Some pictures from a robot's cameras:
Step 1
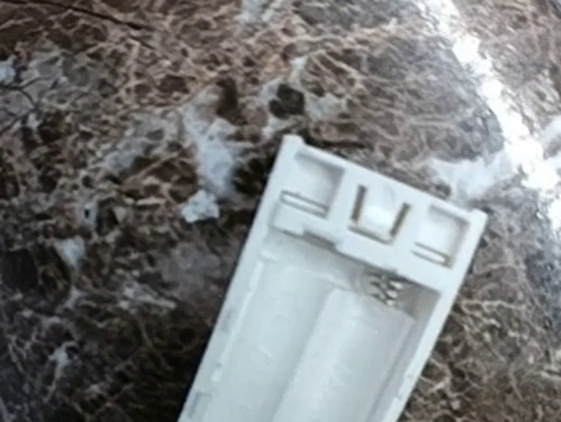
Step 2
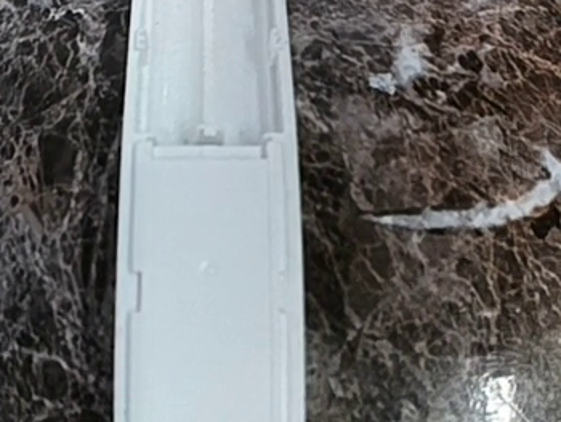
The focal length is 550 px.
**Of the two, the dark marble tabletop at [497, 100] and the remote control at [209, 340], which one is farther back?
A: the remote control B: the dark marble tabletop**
B

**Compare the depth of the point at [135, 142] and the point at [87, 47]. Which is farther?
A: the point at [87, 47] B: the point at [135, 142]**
A

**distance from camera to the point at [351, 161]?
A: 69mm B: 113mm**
B

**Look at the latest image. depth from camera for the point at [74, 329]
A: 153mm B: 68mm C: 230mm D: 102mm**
D

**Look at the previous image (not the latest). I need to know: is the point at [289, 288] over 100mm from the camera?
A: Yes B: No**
B

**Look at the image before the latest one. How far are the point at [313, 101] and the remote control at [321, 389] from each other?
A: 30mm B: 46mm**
B

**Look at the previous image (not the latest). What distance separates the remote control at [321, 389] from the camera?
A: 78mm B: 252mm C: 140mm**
A

